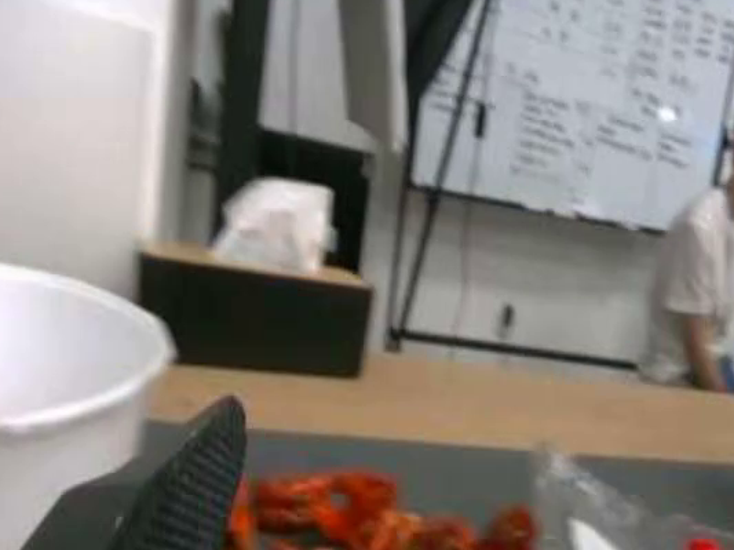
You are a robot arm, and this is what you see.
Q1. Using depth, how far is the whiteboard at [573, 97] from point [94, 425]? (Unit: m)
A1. about 2.61 m

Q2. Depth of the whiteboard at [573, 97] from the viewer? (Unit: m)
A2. about 2.67 m

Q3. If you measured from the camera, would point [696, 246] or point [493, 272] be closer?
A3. point [696, 246]

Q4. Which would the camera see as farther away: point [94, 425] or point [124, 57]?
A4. point [124, 57]

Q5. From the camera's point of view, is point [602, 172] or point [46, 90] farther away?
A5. point [602, 172]

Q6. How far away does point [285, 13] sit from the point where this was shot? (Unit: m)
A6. about 2.70 m

